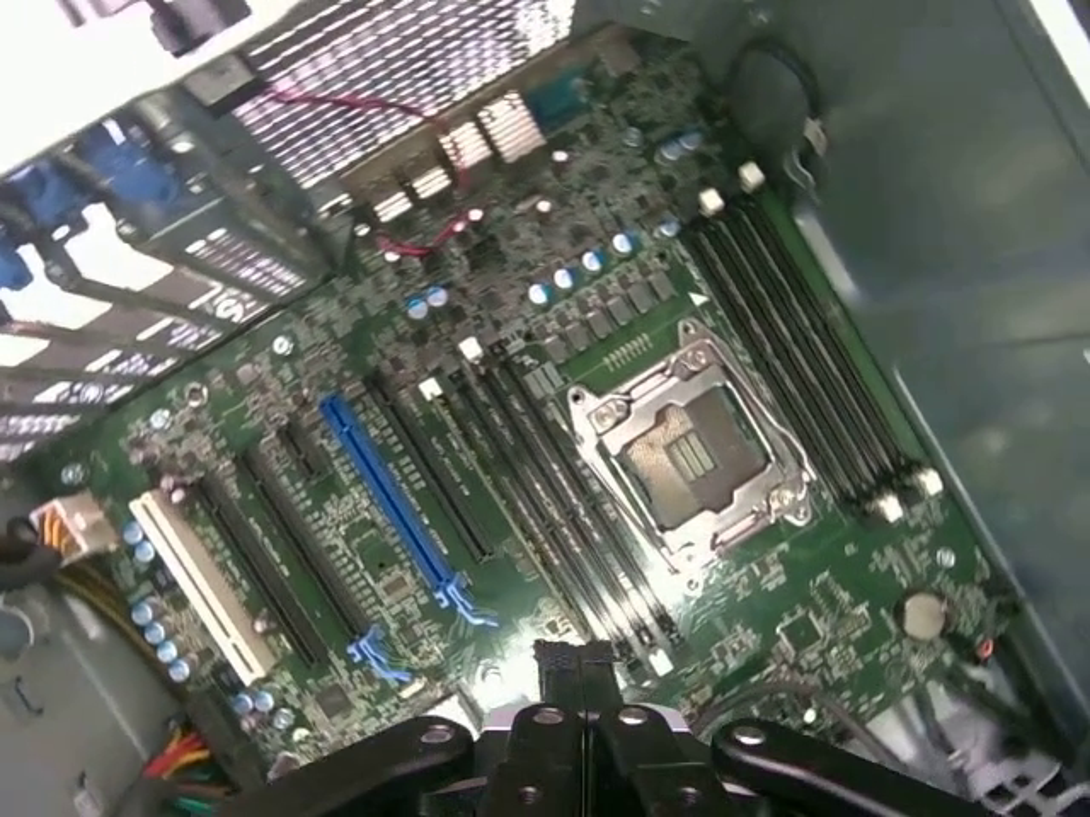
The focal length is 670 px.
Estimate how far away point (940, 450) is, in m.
0.286
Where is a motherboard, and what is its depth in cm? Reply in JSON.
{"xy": [607, 417], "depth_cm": 28.1}
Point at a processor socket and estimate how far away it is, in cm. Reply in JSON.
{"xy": [687, 443], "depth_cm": 28.6}
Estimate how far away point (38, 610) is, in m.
0.233
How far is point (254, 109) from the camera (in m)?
0.179
